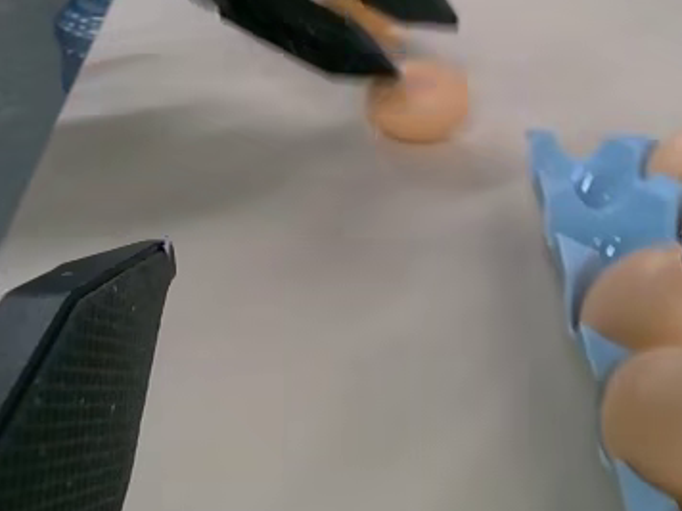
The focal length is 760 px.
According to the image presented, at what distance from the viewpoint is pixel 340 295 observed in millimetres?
274

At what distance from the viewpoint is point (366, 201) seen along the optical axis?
12.73 inches

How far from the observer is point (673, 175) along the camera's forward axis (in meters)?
0.291

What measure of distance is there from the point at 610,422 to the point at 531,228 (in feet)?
0.436

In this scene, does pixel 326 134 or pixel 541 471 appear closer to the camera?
pixel 541 471

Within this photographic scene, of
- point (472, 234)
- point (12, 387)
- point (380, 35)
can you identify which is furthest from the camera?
point (380, 35)

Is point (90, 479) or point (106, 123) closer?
point (90, 479)

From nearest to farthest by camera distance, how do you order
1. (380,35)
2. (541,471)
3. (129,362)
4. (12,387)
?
(12,387), (129,362), (541,471), (380,35)

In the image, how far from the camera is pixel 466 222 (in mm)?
314

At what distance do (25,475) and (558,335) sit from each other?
0.223 m

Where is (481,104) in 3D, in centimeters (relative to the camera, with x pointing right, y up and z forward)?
(7.7, 8.3, 40.5)

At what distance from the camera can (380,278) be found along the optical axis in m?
0.283

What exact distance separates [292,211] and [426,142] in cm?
8.6

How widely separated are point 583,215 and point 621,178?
0.038 m

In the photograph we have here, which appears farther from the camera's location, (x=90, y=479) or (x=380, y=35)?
(x=380, y=35)

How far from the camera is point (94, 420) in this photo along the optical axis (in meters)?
0.079

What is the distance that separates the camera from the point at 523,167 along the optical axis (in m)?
0.355

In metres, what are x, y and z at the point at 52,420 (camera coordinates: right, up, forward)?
(-0.025, -0.014, 0.070)

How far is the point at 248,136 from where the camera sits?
1.185 ft

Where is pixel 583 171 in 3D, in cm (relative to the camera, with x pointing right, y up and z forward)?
(10.3, 3.6, 31.5)

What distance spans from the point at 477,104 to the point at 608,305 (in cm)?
20.4

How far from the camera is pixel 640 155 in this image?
12.24 inches

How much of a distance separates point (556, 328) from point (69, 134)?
0.233 meters
